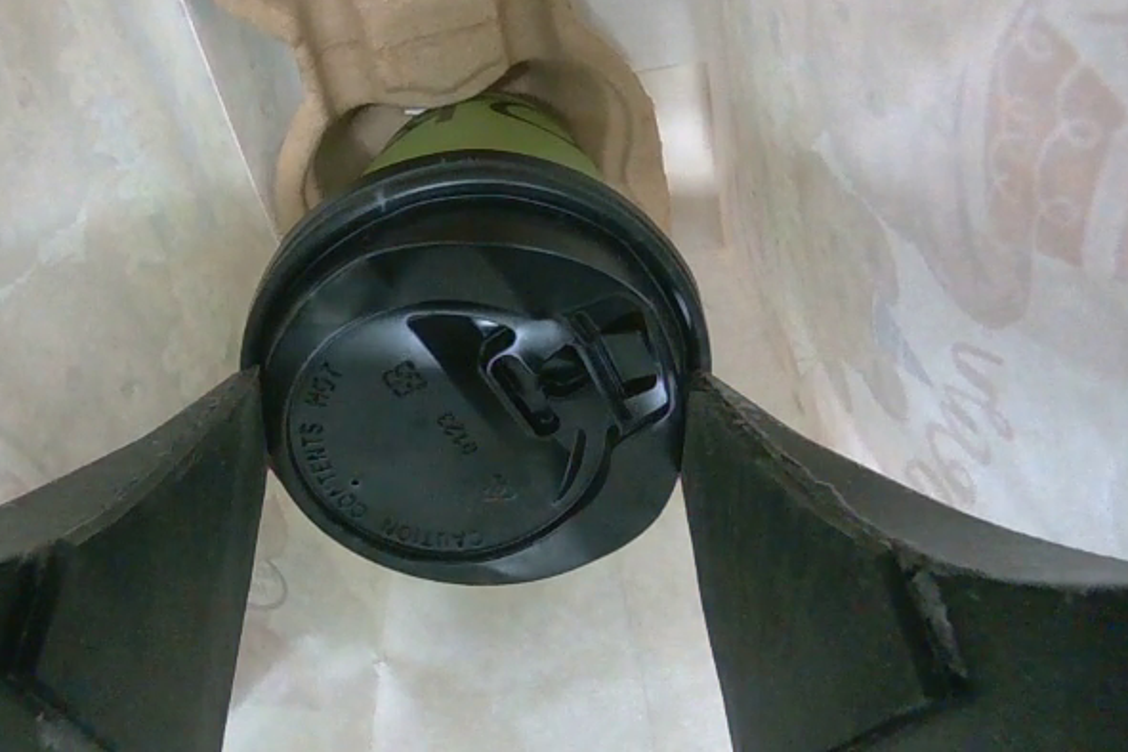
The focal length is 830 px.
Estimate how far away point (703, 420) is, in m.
0.130
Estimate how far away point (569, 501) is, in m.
0.152
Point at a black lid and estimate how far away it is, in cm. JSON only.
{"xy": [474, 342], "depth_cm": 14.0}
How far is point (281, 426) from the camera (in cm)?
14.6
